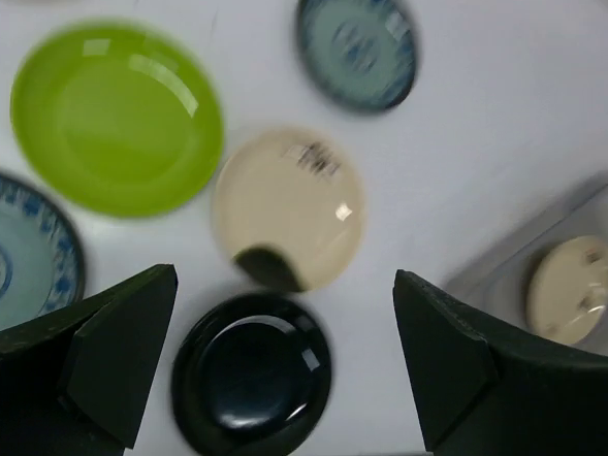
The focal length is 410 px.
From the camera, the point at (519, 292) is more distant than the point at (516, 330) by 43.8 cm.
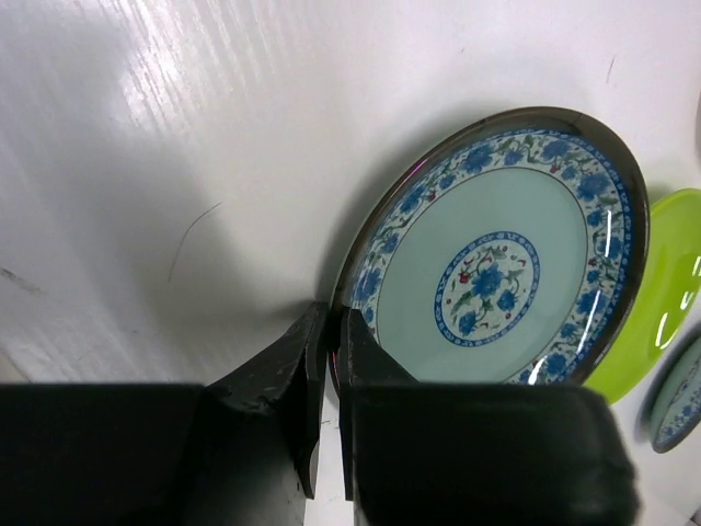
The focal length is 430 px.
From the camera, the point at (385, 164) is more distant than the point at (53, 117) by 4.8 cm.
